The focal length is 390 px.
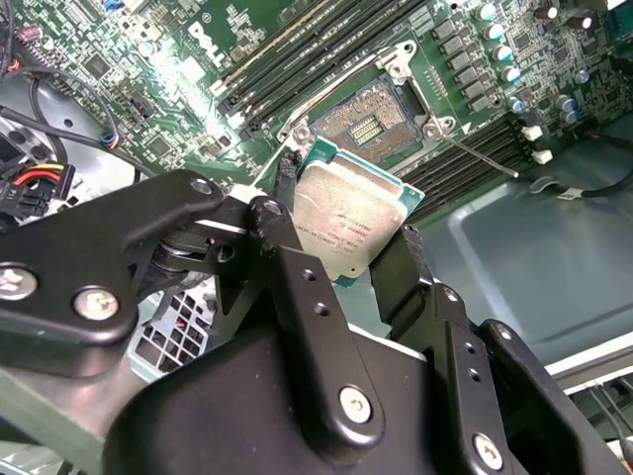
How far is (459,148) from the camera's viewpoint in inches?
10.44

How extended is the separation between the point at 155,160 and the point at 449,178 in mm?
208

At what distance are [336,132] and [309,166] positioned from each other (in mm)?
131

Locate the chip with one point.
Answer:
[348,219]

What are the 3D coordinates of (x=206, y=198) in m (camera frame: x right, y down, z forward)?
(-0.029, -0.010, 0.103)

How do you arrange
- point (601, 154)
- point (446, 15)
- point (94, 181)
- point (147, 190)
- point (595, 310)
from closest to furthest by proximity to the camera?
point (147, 190) < point (595, 310) < point (446, 15) < point (601, 154) < point (94, 181)

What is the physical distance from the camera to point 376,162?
0.272m

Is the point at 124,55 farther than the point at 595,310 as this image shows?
Yes

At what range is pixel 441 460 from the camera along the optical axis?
0.068 m

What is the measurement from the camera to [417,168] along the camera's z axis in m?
0.275

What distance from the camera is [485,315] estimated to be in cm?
21.6

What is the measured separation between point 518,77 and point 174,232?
0.238m

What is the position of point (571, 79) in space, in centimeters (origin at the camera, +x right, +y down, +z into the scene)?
(16.2, -9.9, 24.5)

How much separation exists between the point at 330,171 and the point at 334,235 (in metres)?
0.024

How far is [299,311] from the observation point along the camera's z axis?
0.252ft

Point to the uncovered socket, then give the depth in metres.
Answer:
(369, 117), 0.255 metres

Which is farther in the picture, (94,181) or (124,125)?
(94,181)

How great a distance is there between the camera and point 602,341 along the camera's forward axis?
0.161m

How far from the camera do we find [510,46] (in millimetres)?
234
